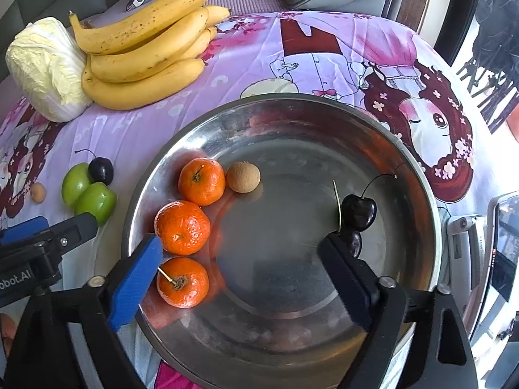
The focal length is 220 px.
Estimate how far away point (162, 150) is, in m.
0.18
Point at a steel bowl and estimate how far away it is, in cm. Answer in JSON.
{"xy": [308, 121], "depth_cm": 18.1}
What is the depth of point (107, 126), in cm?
24.3
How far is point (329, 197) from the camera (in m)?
0.17
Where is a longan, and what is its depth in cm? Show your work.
Pixel: (243, 176)
Opposite edges: (226, 177), (260, 177)
Size in pixels = 260 − 226 = 34 px
True size ≈ 2.7 cm
Depth = focal length × true size / size in pixels = 220 × 2.7 / 34 = 17.5 cm
